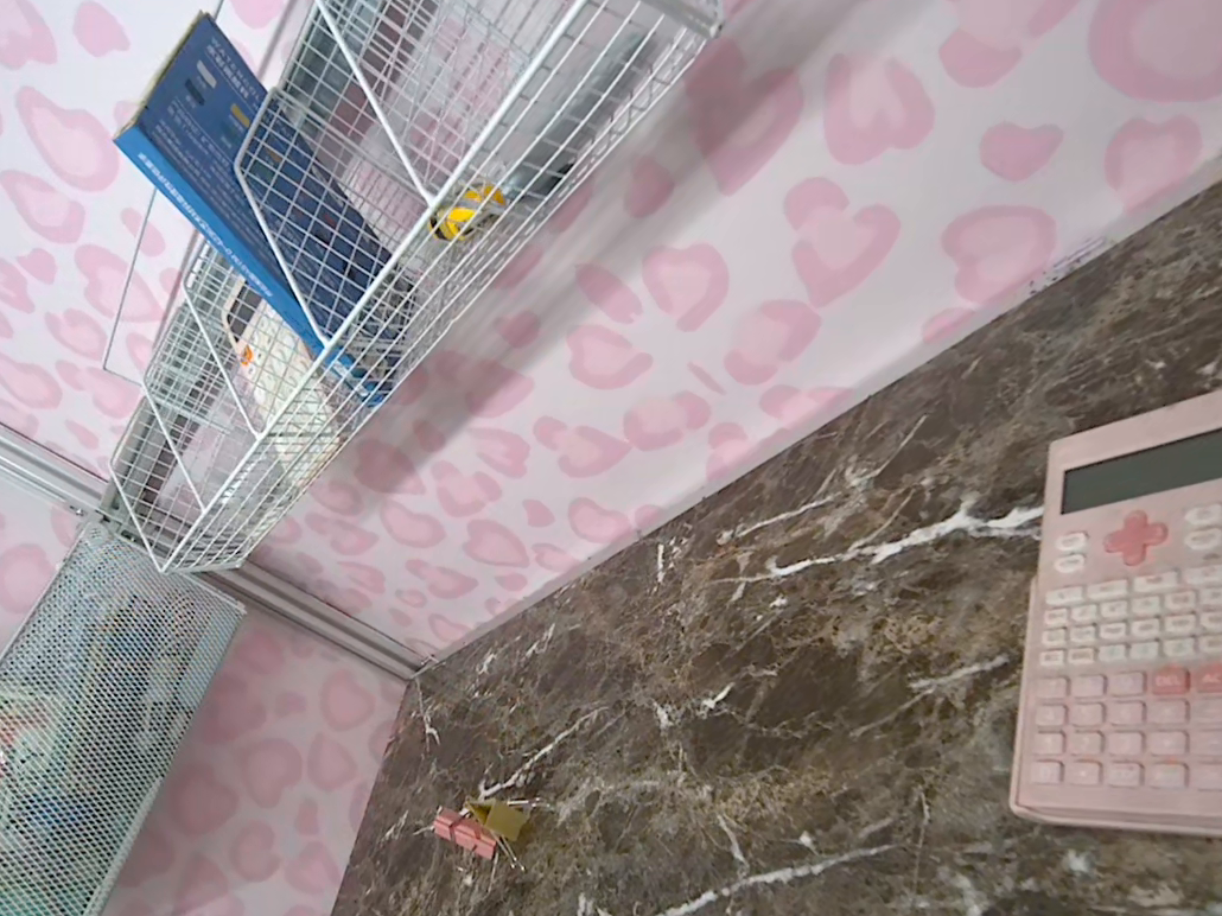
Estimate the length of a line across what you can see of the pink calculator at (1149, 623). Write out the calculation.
Physical size ≈ 16.0 cm
Opposite edges: (1149, 413), (1149, 829)
Apparent size = 829 - 413 = 416 px
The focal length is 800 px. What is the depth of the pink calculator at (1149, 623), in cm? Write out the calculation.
Depth = focal length × physical size / apparent size = 800 × 16.0 / 416 = 30.8 cm
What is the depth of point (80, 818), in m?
0.72
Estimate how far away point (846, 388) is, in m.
0.55
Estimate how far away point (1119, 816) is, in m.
0.28
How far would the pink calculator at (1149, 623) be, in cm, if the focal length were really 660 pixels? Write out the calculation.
Depth = focal length × physical size / apparent size = 660 × 16.0 / 416 = 25.4 cm
